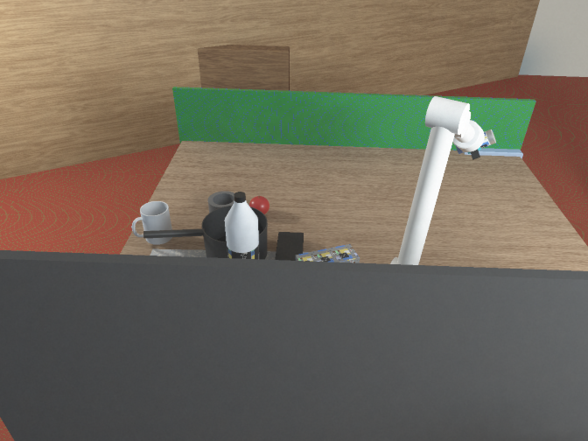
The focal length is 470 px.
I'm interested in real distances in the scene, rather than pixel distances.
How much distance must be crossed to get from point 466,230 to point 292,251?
0.631m

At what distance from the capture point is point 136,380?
0.869m

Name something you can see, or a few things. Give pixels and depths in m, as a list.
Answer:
- box (289, 245): 1.492 m
- mug (154, 220): 1.490 m

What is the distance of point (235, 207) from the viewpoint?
1216 millimetres

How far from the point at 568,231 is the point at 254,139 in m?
1.324

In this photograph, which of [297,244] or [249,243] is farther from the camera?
[297,244]

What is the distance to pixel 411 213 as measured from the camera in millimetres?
1122

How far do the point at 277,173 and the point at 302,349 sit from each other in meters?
1.209

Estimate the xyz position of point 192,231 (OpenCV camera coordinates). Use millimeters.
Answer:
(-302, 32, 1402)

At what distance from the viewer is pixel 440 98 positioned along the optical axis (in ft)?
3.356

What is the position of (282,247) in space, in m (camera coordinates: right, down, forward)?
(-0.037, 0.084, 1.485)

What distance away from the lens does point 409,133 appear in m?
2.099

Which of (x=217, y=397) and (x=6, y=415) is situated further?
(x=6, y=415)

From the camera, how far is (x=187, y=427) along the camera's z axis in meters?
0.952

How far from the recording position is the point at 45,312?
0.775 m

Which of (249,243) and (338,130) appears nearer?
(249,243)

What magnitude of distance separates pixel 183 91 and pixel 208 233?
823mm

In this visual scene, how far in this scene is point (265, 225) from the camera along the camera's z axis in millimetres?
1485
